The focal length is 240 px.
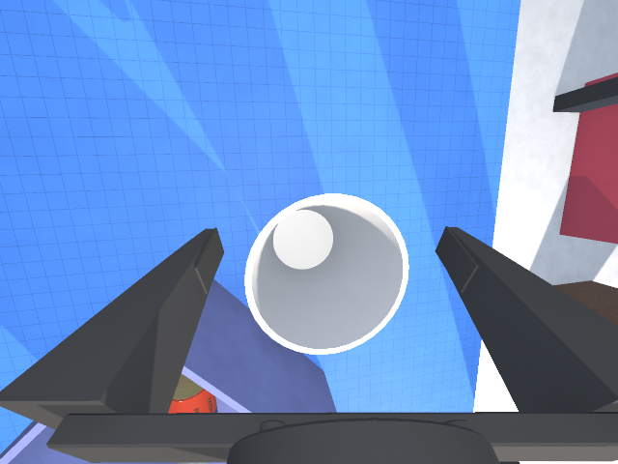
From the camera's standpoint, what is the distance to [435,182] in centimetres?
20.7

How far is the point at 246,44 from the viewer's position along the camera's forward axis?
163mm

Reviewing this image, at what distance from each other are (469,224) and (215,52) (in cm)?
24.8

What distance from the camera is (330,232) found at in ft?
0.637

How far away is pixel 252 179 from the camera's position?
180 mm

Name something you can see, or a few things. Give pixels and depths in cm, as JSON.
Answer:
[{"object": "cup", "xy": [326, 274], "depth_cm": 18.0}]

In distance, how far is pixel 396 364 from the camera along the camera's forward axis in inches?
9.29

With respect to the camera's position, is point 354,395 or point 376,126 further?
point 354,395

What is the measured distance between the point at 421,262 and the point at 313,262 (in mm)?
103

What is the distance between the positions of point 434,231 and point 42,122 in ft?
0.978

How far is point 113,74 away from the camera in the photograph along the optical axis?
0.502ft

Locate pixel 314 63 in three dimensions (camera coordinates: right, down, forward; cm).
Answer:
(0.4, -12.2, 17.3)

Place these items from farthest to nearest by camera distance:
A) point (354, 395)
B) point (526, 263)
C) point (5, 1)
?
point (526, 263), point (354, 395), point (5, 1)

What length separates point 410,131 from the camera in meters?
0.195

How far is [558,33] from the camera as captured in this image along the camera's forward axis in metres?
0.975

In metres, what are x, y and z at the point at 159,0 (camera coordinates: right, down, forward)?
(-0.094, -0.146, 0.150)

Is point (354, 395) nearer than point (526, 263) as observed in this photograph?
Yes

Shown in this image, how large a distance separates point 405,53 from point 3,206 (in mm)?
300
